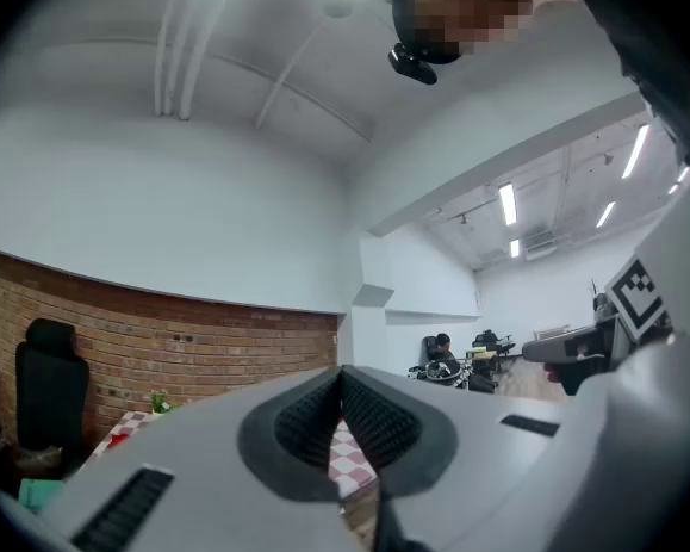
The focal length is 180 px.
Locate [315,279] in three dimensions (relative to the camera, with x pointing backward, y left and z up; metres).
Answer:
(-1.305, 0.218, -0.026)

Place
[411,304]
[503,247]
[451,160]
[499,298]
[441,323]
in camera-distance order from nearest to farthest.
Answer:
[451,160], [411,304], [441,323], [503,247], [499,298]

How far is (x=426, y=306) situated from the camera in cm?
228.8

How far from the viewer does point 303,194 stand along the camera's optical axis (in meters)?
1.449

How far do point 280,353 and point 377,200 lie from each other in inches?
56.87

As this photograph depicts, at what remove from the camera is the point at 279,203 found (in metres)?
1.269

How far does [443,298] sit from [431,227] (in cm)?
130.9

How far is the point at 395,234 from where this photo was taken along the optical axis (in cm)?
229.9

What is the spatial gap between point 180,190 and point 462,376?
2476 millimetres

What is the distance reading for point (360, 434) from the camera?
80mm

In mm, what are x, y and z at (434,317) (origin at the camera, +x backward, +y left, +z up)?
(-2655, -1420, -656)

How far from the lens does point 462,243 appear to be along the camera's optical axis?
3.684 metres

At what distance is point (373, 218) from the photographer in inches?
59.88

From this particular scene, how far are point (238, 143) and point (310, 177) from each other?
696 mm

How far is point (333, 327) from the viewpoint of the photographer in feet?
4.764

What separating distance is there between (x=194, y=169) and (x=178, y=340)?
1072 mm

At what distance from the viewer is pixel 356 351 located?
1.296 metres

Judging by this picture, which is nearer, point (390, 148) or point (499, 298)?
point (390, 148)

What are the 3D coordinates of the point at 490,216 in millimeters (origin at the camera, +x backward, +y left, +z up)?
(-2775, -2716, 1126)

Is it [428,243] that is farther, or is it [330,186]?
[428,243]

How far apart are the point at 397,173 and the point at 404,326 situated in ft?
5.508

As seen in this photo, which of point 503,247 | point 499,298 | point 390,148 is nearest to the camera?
point 390,148

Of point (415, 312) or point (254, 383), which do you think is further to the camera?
point (415, 312)
